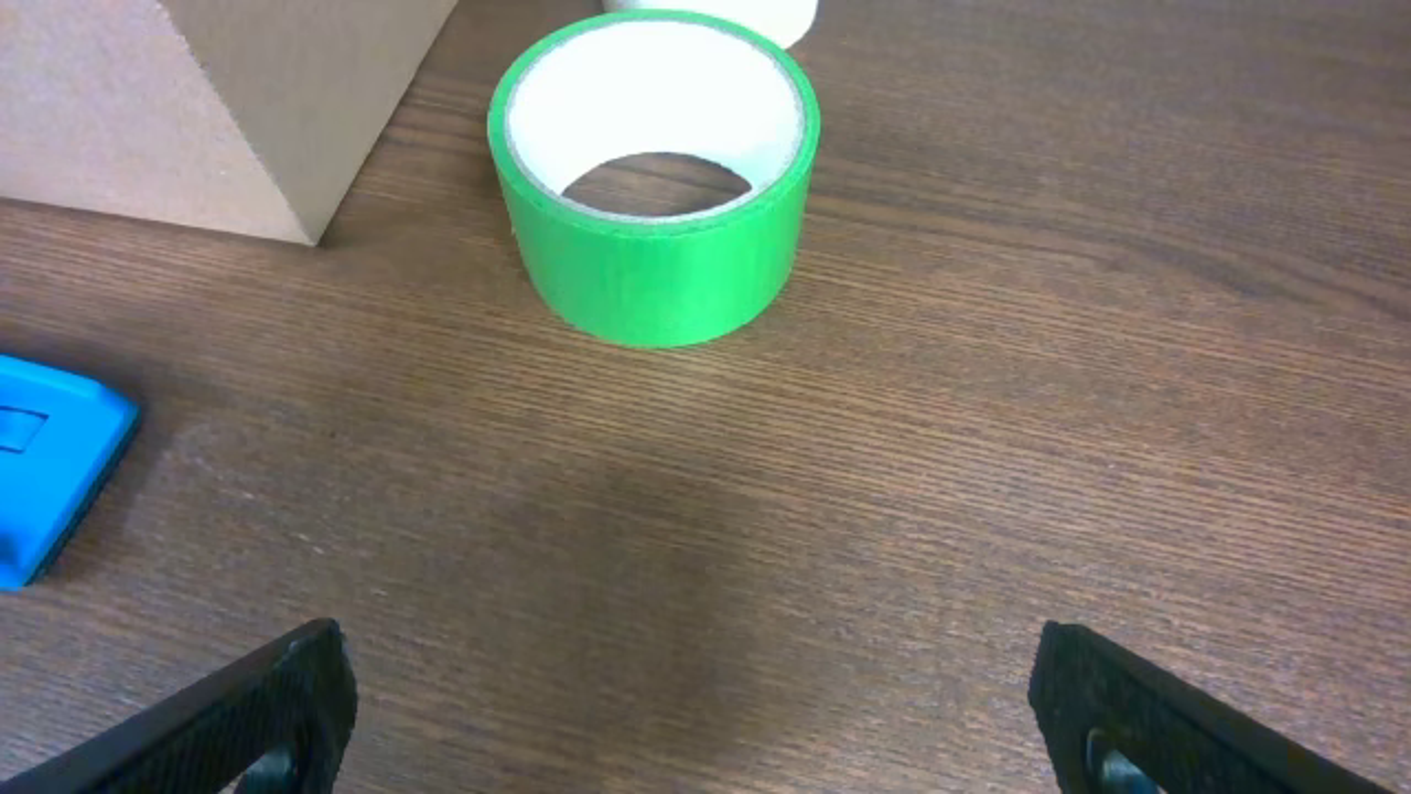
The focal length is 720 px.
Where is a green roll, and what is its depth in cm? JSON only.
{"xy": [649, 80], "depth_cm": 22.4}
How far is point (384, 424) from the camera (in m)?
0.202
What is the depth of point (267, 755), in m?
0.078
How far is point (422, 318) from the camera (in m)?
0.219
